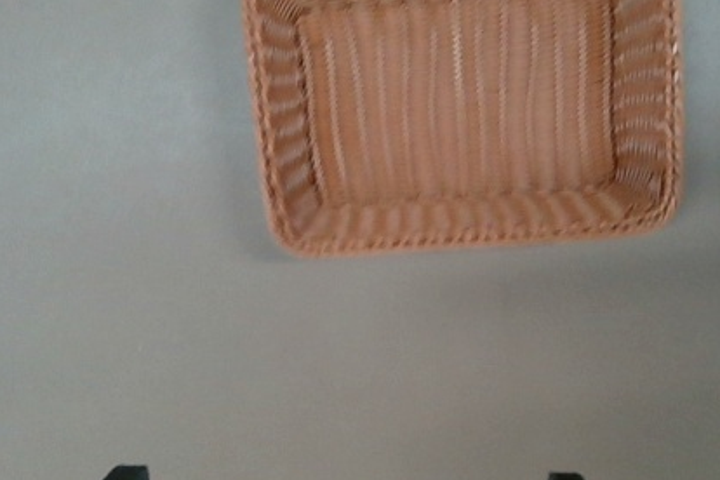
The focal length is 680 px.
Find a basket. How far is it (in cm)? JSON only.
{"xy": [461, 89], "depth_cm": 59.8}
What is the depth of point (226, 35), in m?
0.59
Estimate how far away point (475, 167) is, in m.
0.61
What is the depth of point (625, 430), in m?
0.66
